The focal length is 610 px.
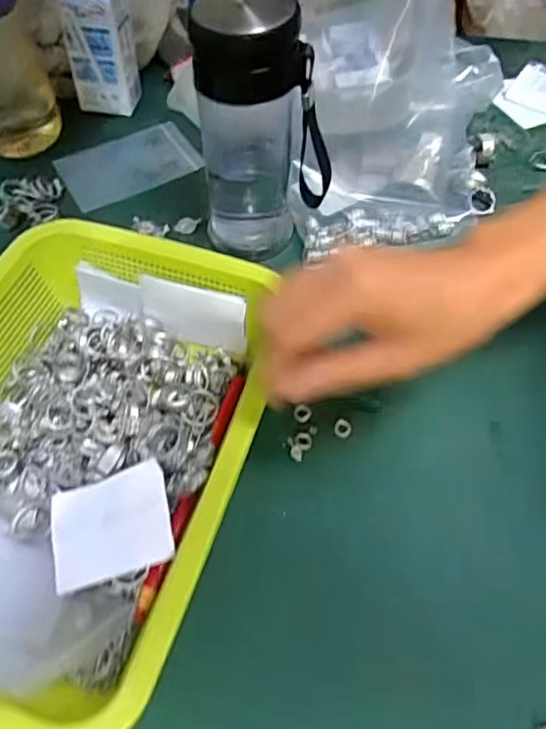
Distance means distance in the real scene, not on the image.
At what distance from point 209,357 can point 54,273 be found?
4.77 inches

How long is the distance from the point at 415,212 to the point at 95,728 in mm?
410

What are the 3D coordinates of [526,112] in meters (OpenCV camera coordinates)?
(0.241, -0.240, 0.584)

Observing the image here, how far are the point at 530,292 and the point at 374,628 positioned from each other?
19.6 centimetres

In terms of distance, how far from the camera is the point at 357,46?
1.764 feet

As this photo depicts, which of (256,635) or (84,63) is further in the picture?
(84,63)

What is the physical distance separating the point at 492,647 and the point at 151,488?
197mm

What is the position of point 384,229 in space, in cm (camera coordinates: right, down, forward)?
(8.8, -10.9, 48.7)

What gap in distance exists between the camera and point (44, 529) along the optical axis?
34.2cm

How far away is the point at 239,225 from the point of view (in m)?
0.478

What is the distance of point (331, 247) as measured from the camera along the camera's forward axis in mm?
472

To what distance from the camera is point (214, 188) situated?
46.7 centimetres

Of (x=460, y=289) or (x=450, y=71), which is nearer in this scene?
(x=460, y=289)

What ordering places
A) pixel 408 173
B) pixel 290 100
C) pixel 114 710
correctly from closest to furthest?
pixel 114 710 → pixel 290 100 → pixel 408 173

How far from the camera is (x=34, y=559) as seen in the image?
332 mm

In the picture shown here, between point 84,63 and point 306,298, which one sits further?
point 84,63

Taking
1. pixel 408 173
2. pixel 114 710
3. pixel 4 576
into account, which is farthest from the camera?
pixel 408 173

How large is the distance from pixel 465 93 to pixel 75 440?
430 millimetres

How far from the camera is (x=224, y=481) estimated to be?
0.315m

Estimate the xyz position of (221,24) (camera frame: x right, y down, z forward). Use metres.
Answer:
(-0.029, -0.190, 0.328)

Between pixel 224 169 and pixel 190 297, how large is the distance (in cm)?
12.7

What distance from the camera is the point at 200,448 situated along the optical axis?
354 mm

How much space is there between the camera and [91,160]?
539 millimetres
